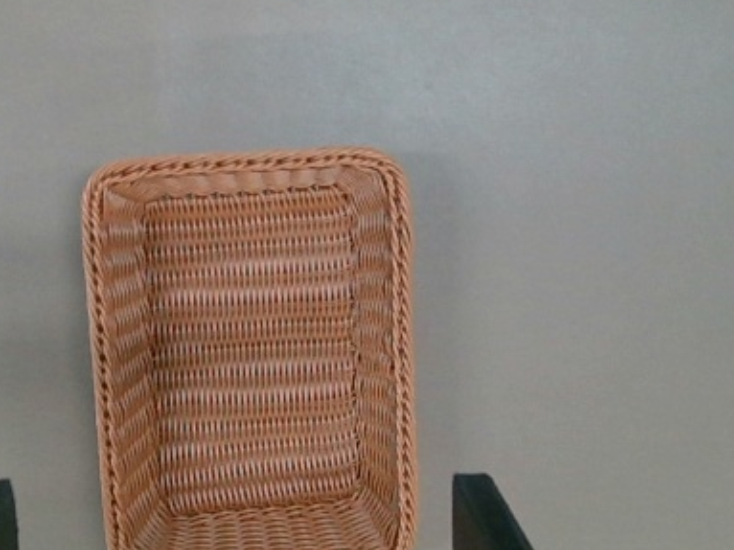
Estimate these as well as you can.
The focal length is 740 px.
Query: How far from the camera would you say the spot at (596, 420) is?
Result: 67.6 cm.
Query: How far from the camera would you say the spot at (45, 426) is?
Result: 61.4 cm.
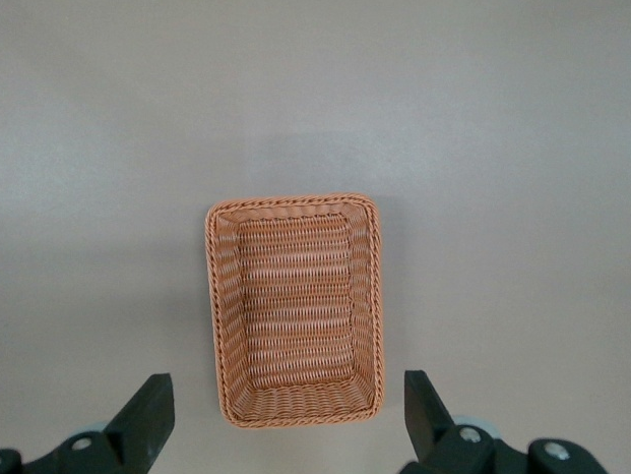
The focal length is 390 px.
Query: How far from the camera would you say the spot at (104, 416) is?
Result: 63.7 cm.
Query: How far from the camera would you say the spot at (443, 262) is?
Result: 62.3 cm.
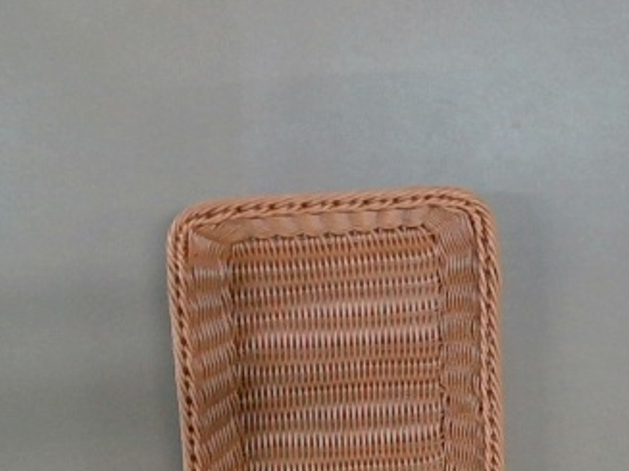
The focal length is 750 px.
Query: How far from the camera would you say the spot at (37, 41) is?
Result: 61.5 cm.
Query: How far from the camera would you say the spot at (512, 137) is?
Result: 59.6 cm.
